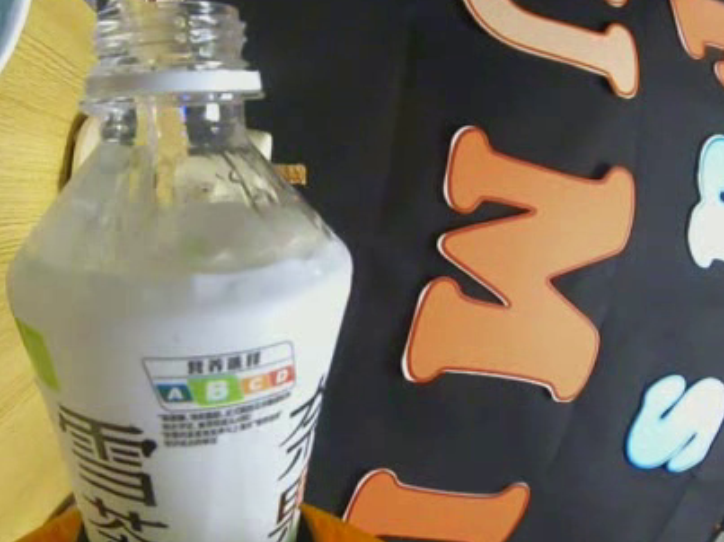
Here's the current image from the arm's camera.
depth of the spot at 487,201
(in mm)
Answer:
It's 756mm away.
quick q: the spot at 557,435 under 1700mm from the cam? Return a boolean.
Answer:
True
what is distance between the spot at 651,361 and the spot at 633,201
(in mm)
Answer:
Straight line: 280mm.
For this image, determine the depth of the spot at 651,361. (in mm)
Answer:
Roughly 852mm.
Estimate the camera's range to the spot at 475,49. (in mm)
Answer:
I'd estimate 751mm.
